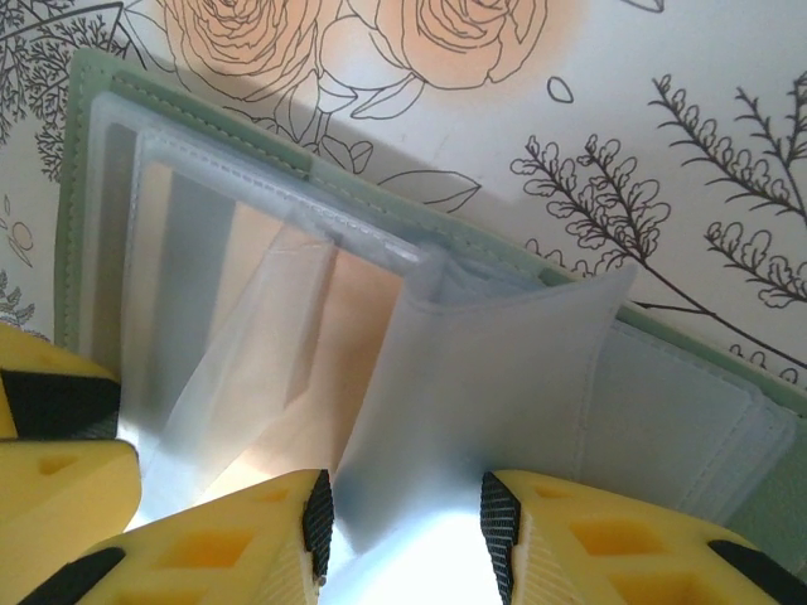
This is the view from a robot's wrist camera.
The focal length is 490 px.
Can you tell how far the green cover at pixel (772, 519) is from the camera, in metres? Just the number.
0.079
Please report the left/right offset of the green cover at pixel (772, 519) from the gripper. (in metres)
right: 0.058
